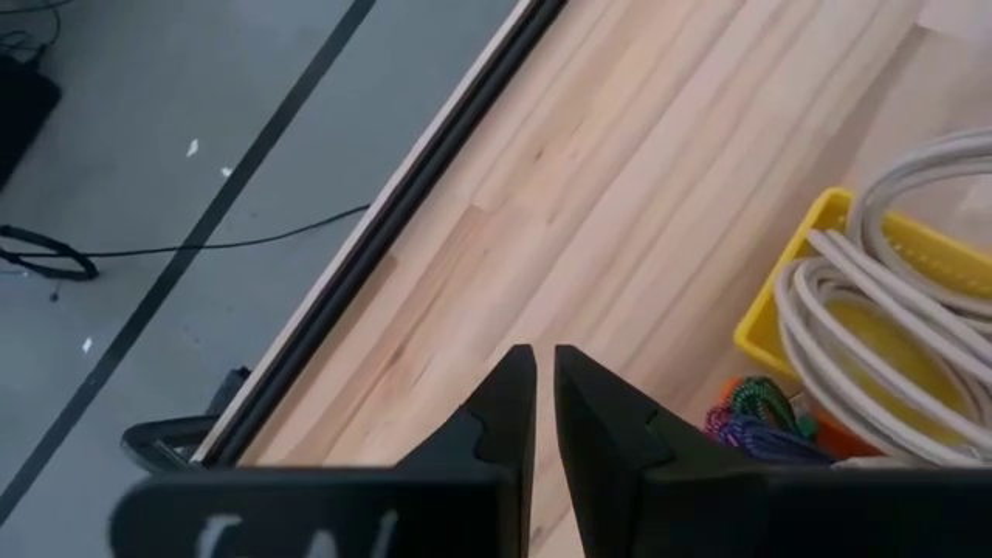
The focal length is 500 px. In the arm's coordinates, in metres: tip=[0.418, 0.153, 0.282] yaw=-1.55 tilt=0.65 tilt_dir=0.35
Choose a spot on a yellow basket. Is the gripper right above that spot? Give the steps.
Yellow basket: pixel (941, 258)
Going straight down, the gripper lands at: (604, 403)
Gap right in the image: about 0.201 m
Gap up in the image: about 0.080 m
Image right, in the arm's axes = (cos(yaw), sin(yaw)) = (cos(-1.55), sin(-1.55)) = (0.021, -1.000)
Image up, in the arm's axes = (-sin(yaw), cos(yaw)) = (1.000, 0.021)
Move = gap right * image right + gap up * image up = 0.201 * (0.021, -1.000) + 0.080 * (1.000, 0.021) = (0.084, -0.199) m
Goal = tip + move = (0.418, 0.153) + (0.084, -0.199) = (0.502, -0.046) m
Distance to move = sqrt(0.084^2 + (-0.199)^2) = 0.216 m
Lined up (within 0.02 m)? 0.216 >= 0.02, so no
